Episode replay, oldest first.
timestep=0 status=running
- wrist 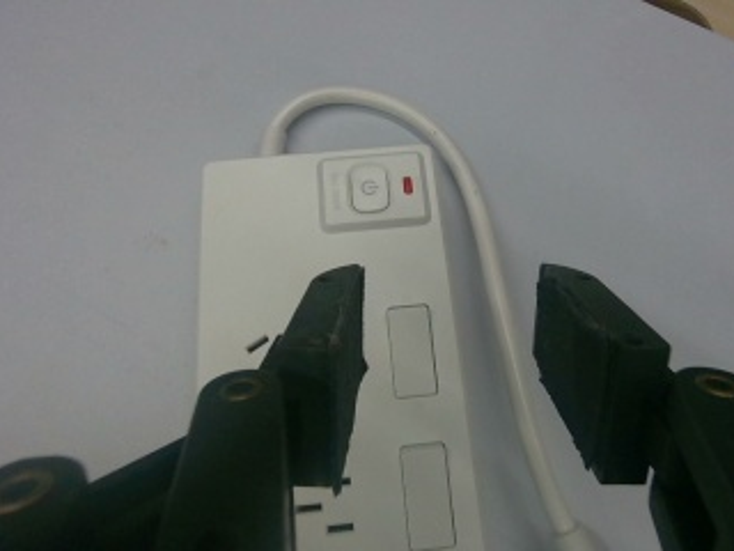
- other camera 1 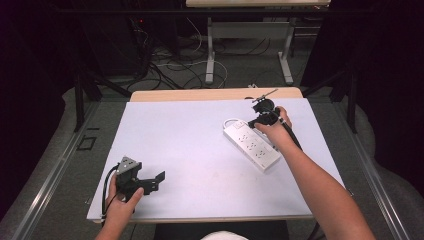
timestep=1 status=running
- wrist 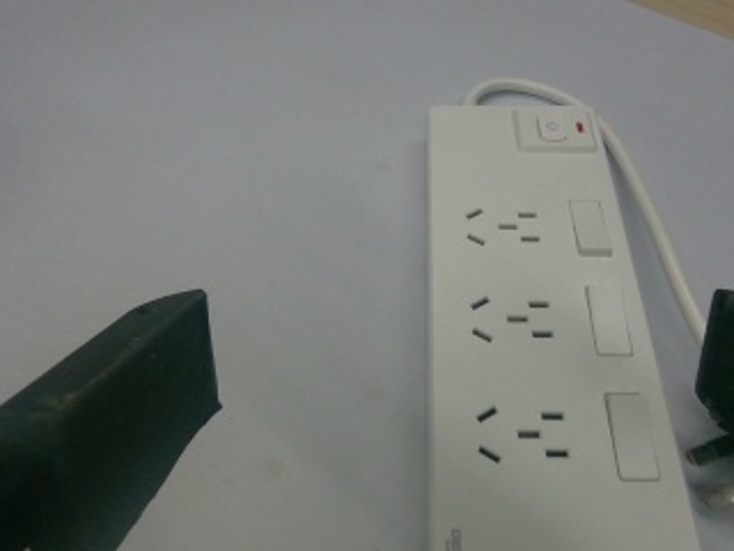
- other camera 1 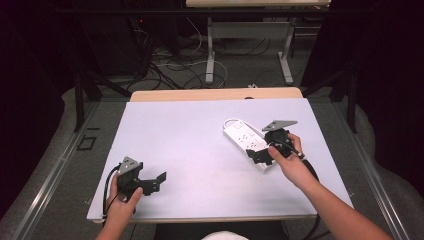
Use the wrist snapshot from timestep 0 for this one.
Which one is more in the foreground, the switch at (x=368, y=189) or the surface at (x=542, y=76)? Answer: The switch at (x=368, y=189)
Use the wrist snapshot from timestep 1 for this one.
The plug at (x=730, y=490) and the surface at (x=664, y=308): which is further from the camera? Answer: The surface at (x=664, y=308)
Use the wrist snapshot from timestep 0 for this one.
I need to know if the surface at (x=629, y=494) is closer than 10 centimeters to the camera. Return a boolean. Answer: False
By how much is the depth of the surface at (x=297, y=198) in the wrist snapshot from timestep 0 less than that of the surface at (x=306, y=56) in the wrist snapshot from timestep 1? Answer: 13.8 centimeters
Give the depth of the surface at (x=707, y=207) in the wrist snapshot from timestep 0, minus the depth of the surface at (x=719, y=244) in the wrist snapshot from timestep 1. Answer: -3.3 centimeters
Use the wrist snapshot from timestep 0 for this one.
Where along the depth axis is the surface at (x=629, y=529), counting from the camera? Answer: 16.1 centimeters
